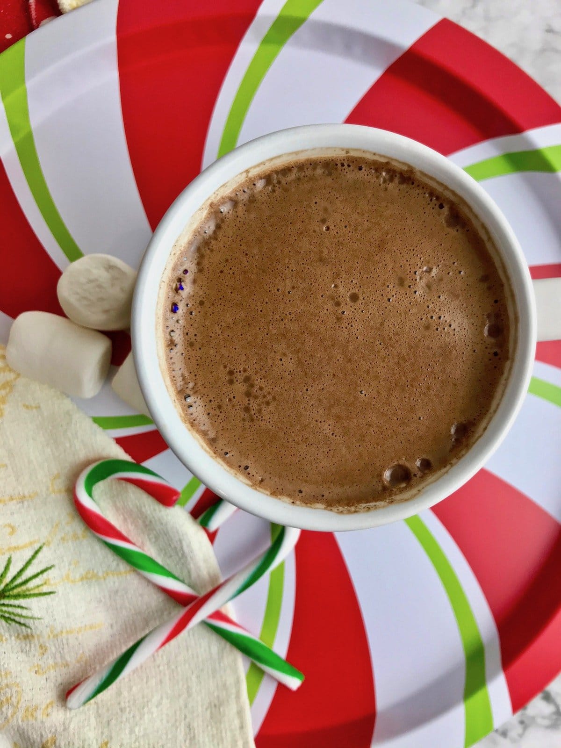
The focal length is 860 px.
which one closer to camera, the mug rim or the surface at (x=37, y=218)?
The mug rim.
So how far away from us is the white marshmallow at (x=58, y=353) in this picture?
Approx. 23.9 cm.
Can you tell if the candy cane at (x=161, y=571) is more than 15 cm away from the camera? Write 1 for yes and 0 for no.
1
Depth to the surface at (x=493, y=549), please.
Approx. 25.0 cm.
